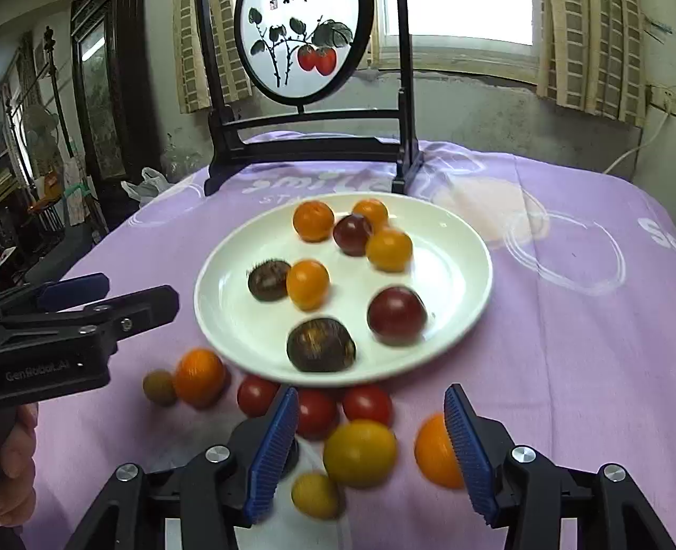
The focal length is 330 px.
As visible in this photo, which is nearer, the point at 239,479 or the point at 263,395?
the point at 239,479

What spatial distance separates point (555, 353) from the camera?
0.658ft

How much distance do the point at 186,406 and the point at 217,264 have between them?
0.455 feet

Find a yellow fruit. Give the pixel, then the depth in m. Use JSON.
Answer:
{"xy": [360, 453], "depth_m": 0.145}

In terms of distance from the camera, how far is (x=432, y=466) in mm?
139

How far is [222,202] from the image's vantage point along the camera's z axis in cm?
48.1

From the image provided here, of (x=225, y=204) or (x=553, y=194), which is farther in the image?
(x=225, y=204)

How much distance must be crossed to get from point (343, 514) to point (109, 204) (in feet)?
6.57

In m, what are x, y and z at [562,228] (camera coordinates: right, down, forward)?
(0.259, -0.062, 0.313)

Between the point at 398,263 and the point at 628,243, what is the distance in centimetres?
29.3

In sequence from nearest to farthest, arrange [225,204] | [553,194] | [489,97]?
[553,194], [225,204], [489,97]

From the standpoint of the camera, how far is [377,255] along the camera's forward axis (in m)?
0.29

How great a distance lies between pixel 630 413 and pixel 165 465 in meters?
0.33

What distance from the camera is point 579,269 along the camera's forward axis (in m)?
0.26

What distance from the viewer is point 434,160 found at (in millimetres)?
502

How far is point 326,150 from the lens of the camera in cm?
50.1

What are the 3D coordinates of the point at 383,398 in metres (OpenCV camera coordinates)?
(0.026, 0.072, 0.179)

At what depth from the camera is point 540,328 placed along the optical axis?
0.22 metres

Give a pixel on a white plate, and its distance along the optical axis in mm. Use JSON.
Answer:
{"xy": [454, 286], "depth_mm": 261}
